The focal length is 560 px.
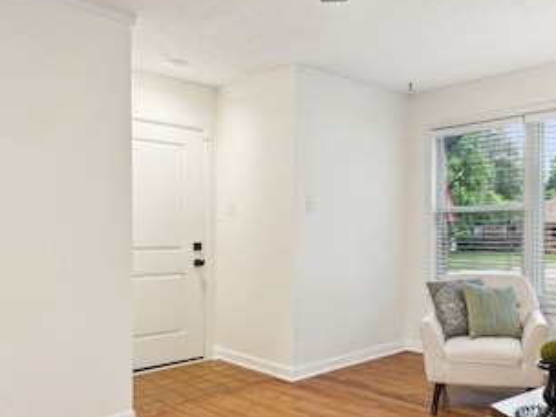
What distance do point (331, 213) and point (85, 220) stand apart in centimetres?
196

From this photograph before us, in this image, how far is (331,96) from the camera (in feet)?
15.5

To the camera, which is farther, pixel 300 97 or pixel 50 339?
pixel 300 97

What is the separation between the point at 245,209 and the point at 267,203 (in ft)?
1.01

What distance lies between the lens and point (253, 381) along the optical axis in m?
4.40

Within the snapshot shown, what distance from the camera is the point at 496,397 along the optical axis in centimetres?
361

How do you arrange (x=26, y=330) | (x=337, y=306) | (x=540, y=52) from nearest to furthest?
(x=26, y=330)
(x=540, y=52)
(x=337, y=306)

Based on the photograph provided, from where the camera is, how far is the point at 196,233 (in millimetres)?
5185

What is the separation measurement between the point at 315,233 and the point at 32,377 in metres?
2.19

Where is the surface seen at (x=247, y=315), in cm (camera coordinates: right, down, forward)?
(-23, 92, 490)

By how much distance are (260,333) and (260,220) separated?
3.10 ft

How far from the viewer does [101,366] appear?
349cm

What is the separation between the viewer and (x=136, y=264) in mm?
4851

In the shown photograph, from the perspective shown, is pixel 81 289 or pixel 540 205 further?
pixel 540 205

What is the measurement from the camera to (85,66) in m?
3.50

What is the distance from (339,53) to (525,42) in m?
1.34

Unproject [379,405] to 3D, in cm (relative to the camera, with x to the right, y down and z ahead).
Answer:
(68, 130, 361)

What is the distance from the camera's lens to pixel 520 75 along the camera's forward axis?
14.4 feet

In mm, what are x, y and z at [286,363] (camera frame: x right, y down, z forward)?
(83, 1226, 4455)

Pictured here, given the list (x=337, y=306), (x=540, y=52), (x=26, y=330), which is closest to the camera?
(x=26, y=330)

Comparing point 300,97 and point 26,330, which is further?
point 300,97

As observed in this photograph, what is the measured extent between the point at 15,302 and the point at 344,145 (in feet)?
8.84

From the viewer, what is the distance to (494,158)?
4675mm
